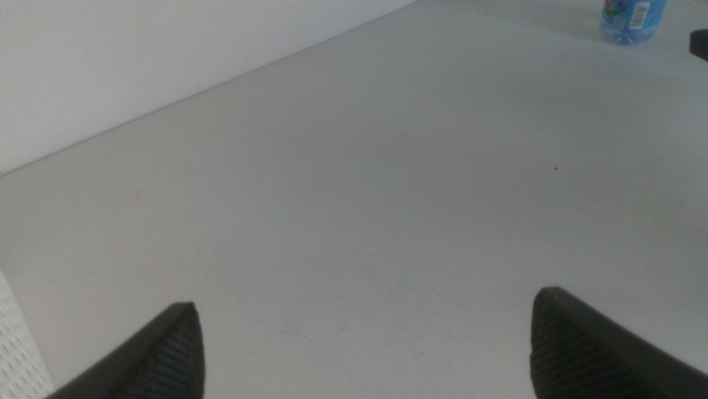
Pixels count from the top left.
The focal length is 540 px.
How much is the distance from the dustbin wall at 1,338 to the spot at 96,155? -> About 29.0 cm.
How far into the scene is the spot at 93,151, counting from the camera? -> About 62.9 cm.
i need the depth for the spot at 626,103 -> About 57.9 cm.
Is it the dustbin wall at 1,338 or the spot at 536,247 that's closer to the camera? -> The dustbin wall at 1,338.
How far are the spot at 626,103 and the spot at 127,191 from each other? -> About 53.8 cm.
Give the 3D distance separating the spot at 536,247 and the spot at 115,197. -> About 42.2 cm.
Give me the range from the camera to the spot at 127,191. -> About 57.6 cm.
Range to the spot at 115,197? -> About 57.1 cm.
